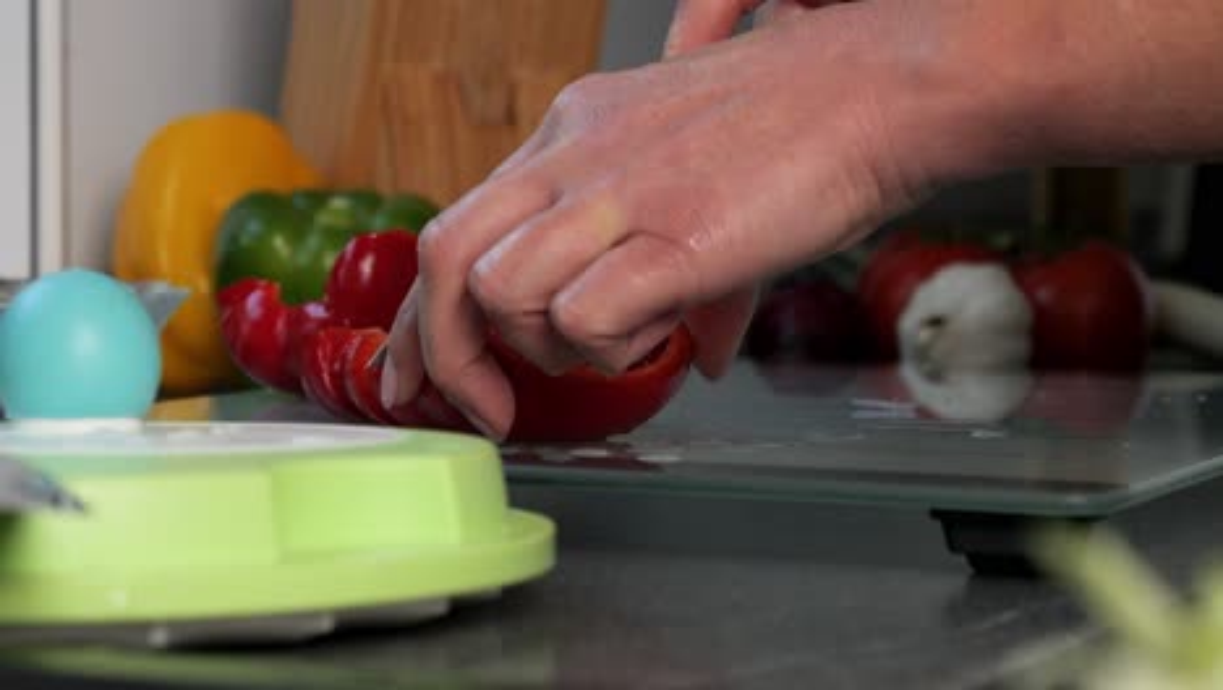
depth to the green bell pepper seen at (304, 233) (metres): 1.3
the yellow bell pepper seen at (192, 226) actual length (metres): 0.1
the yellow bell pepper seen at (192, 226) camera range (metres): 1.3
